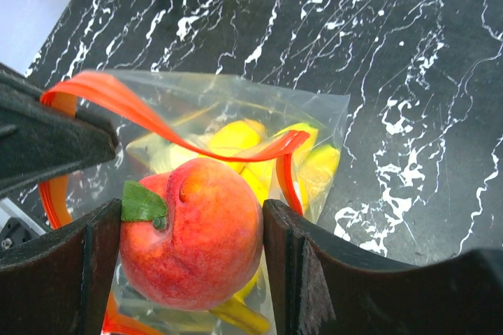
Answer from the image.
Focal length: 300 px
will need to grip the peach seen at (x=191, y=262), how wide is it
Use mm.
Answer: 61
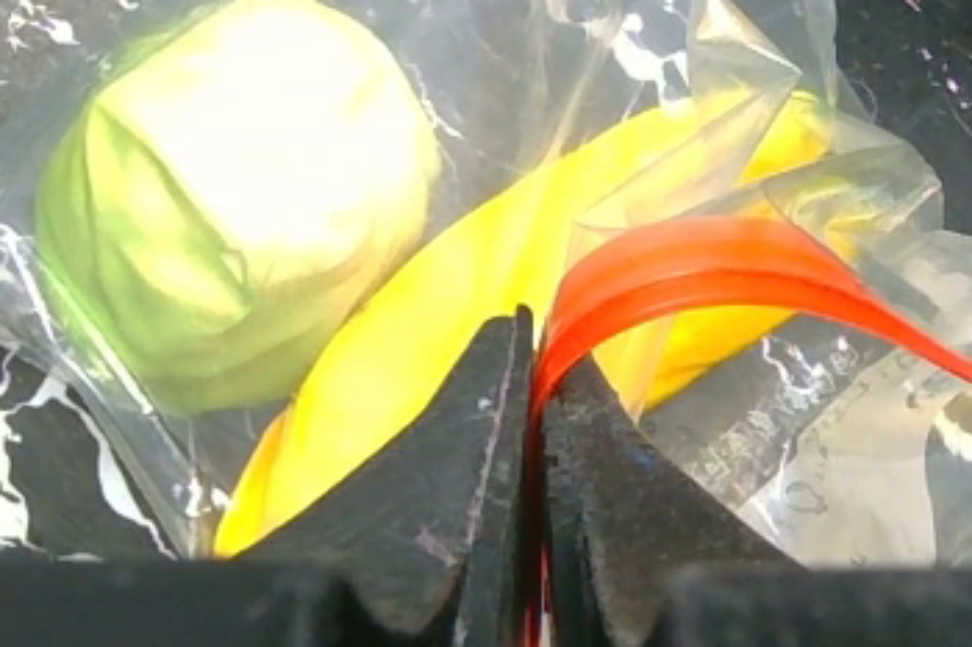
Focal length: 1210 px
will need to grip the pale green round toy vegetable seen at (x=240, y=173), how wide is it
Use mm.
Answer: 88
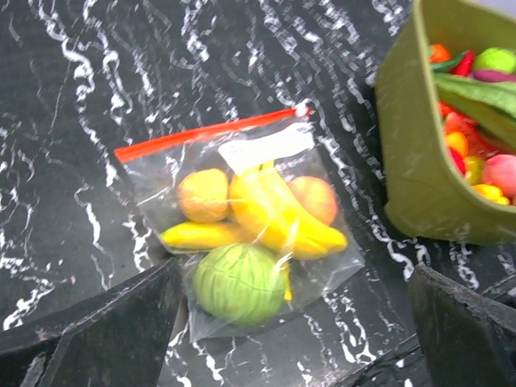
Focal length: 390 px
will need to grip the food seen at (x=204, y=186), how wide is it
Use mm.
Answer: 54
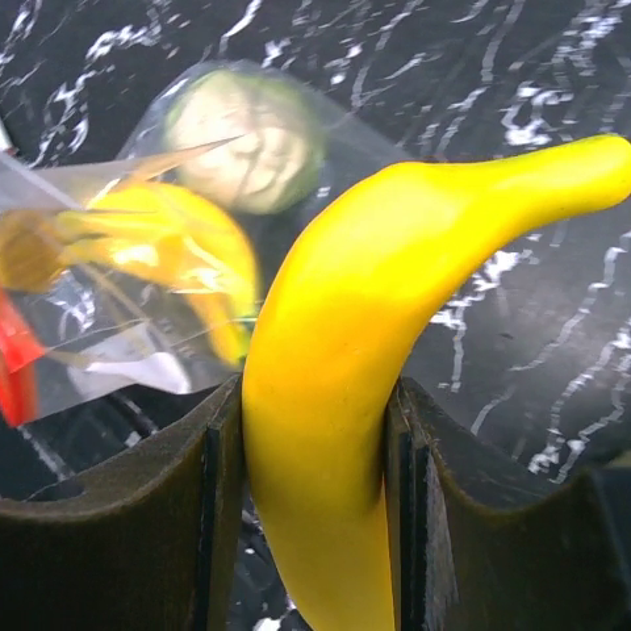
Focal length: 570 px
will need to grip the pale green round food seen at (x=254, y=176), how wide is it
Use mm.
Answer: 94
